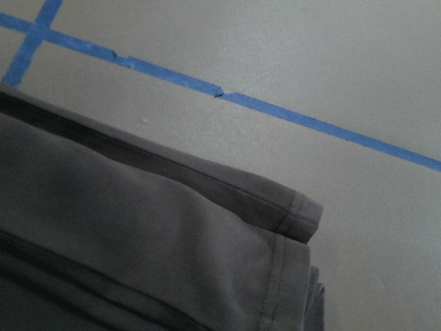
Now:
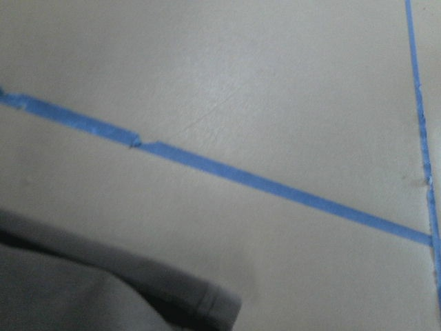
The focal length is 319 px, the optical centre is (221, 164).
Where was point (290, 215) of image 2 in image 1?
[352, 153]
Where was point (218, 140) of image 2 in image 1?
[284, 92]
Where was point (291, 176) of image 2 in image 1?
[349, 121]
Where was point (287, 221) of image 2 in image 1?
[350, 158]
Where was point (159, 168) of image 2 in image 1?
[240, 113]
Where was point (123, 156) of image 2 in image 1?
[211, 103]
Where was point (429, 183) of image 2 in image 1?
out of view
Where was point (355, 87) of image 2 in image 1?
[399, 48]
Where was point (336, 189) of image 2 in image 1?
[391, 133]
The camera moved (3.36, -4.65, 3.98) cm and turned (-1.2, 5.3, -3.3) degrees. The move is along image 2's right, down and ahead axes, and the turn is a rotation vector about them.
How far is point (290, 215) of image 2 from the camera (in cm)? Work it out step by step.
Match in image 1: (352, 153)
Lens distortion: small
Corrected for the turn = (352, 153) rotated by (1.2, -5.3, 3.3) degrees = (319, 153)
Parallax in y = 153 − 215 = -62 px
Pixels from centre = 153 − 164 = -11 px
Depth = (focal length × move down − pixels from centre × move ahead) ÷ parallax = (319 × (-4.65) − (-11) × 3.98) ÷ (-62) = (-1483.35 − (-43.78)) ÷ (-62) = -1439.57 ÷ (-62) = 23.2 cm
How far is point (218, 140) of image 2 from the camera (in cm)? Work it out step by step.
Match in image 1: (284, 92)
Lens distortion: small
Corrected for the turn = (284, 92) rotated by (1.2, -5.3, 3.3) degrees = (258, 89)
Parallax in y = 89 − 140 = -51 px
Pixels from centre = 89 − 164 = -75 px
Depth = (focal length × move down − pixels from centre × move ahead) ÷ parallax = (319 × (-4.65) − (-75) × 3.98) ÷ (-51) = (-1483.35 − (-298.5)) ÷ (-51) = -1184.85 ÷ (-51) = 23.2 cm
